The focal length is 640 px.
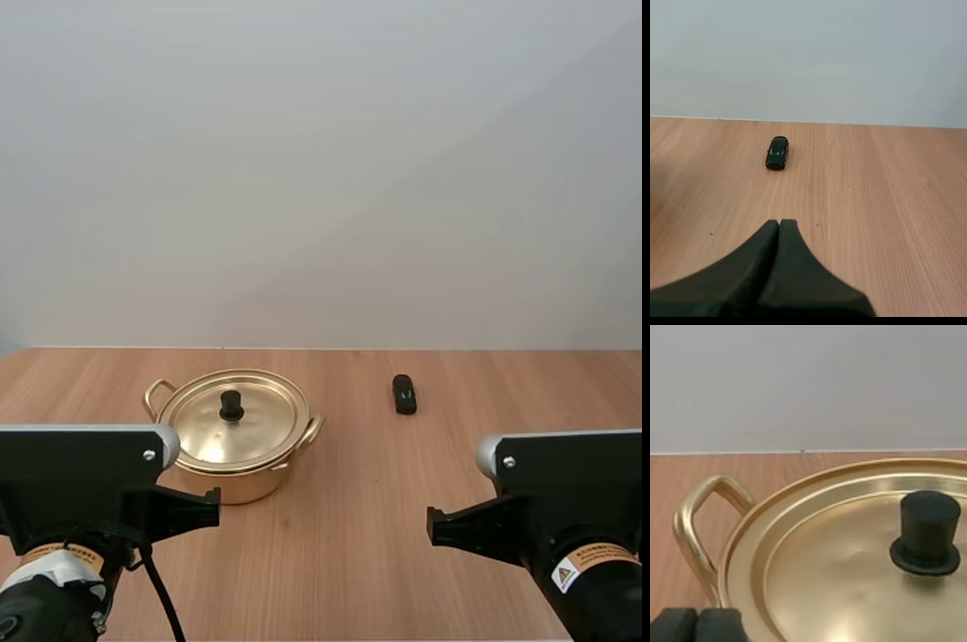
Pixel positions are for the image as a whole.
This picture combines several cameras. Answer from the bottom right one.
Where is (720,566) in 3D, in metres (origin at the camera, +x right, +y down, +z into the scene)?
(-0.035, 0.033, 0.251)

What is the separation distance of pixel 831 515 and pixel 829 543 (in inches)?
0.94

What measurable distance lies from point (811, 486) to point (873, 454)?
7.74 inches

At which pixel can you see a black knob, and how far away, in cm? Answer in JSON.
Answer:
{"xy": [928, 535], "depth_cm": 23.6}

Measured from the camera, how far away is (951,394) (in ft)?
1.548

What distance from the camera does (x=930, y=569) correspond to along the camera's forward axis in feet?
0.787

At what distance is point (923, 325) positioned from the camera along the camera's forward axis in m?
0.445

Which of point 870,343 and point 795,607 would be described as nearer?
point 795,607

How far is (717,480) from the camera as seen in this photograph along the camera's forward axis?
0.286 meters

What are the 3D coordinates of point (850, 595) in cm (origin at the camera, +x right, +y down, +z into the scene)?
(1.5, 4.1, 23.6)

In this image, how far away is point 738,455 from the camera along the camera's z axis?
0.493 meters

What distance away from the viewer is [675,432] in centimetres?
48.8

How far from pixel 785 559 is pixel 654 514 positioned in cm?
18.8

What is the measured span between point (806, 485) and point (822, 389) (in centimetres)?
18.3

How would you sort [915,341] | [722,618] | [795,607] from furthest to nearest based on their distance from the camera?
[915,341] → [795,607] → [722,618]

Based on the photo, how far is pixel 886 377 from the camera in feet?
1.526

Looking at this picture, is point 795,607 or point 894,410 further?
point 894,410

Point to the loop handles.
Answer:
(701, 524)

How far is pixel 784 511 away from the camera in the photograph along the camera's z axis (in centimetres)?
28.3
